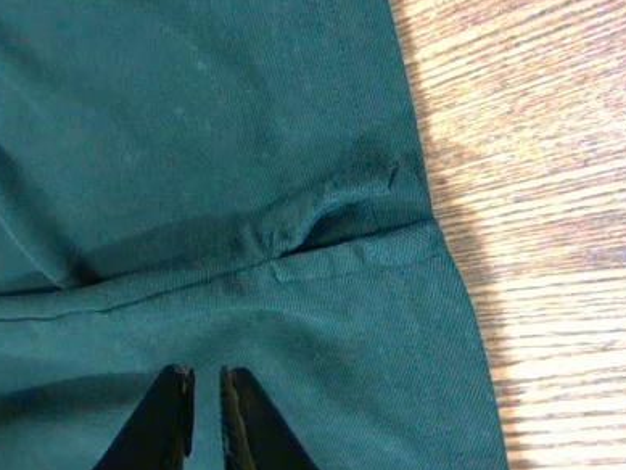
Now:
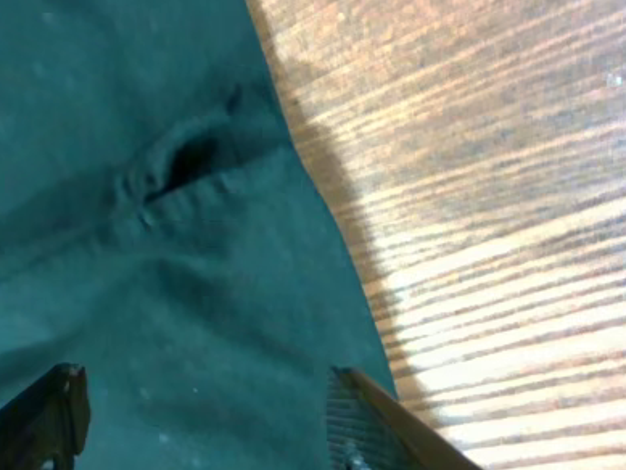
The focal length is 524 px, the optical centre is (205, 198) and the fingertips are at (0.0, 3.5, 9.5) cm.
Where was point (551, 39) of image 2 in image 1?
out of view
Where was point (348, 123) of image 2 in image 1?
[496, 209]
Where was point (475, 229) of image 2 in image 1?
[621, 334]
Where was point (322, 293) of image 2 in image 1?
[447, 372]
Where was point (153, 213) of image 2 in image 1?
[287, 269]
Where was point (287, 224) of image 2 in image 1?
[420, 298]
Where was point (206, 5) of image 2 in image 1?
[366, 77]
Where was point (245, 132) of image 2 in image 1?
[390, 203]
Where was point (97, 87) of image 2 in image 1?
[236, 136]
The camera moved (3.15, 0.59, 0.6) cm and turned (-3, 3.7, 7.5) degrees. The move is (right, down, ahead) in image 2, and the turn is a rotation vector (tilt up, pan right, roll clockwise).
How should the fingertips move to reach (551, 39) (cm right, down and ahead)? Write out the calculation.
In image 1: out of view, so can't triangulate
Depth by eye ≈ 11.9 cm
Right of the camera = (x − centre x) × depth ÷ focal length = (551 − 205) × 11.9 ÷ 524 = 7.9 cm
Down from the camera = (y − centre y) × depth ÷ focal length = (39 − 198) × 11.9 ÷ 524 = -3.6 cm
Offset = (right, down, depth) − fingertips = (7.9, -3.6, 11.9) − (0.0, 3.5, 9.5) = (7.9, -7.1, 2.4) cm
Would closing now pinch that exact spot? no
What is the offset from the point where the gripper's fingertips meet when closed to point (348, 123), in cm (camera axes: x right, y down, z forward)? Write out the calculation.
In image 1: (496, 209)
Lens distortion: small
Corrected for the turn = (496, 209) rotated by (3, -3.7, -7.5) degrees = (451, 147)
Disparity in x = 451 − 348 = 103 px
Pixels from centre = 451 − 205 = 246 px
Depth = (focal length × move right − pixels from centre × move ahead) ÷ disparity = (524 × 3.15 − 246 × 0.6) ÷ 103 = (1650.6 − 147.6) ÷ 103 = 1503 ÷ 103 = 14.6 cm
Right of the camera = (x − centre x) × depth ÷ focal length = (348 − 205) × 14.6 ÷ 524 = 4.0 cm
Down from the camera = (y − centre y) × depth ÷ focal length = (123 − 198) × 14.6 ÷ 524 = -2.1 cm
Offset = (right, down, depth) − fingertips = (4.0, -2.1, 14.6) − (0.0, 3.5, 9.5) = (4.0, -5.6, 5.1) cm
Would closing now pinch that exact spot? no
